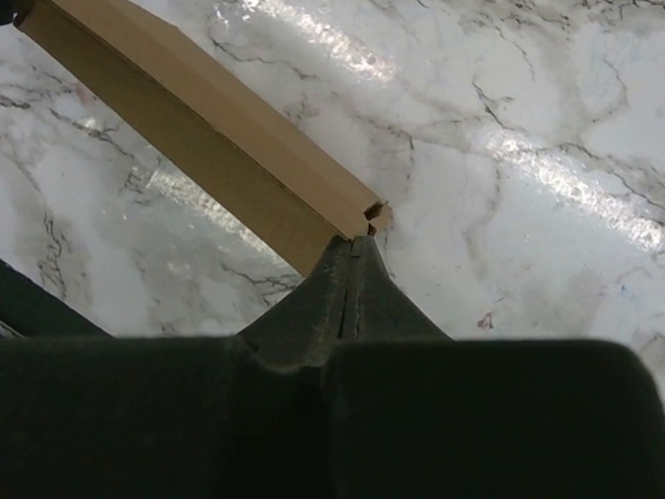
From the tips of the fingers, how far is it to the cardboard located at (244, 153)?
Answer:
Distance is 4.3 cm.
